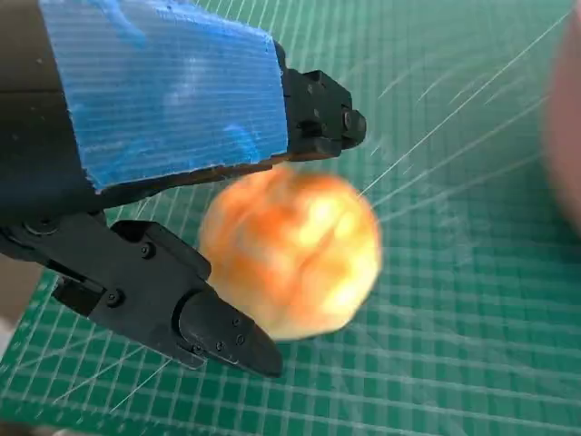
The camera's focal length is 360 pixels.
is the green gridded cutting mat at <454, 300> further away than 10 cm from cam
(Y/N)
Y.
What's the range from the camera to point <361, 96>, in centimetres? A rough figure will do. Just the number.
23
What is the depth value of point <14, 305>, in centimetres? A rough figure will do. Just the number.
18
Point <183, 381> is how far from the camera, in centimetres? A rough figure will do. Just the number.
15
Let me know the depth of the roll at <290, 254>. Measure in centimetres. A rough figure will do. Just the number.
13
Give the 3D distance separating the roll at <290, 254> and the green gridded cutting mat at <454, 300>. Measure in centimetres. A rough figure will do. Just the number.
9
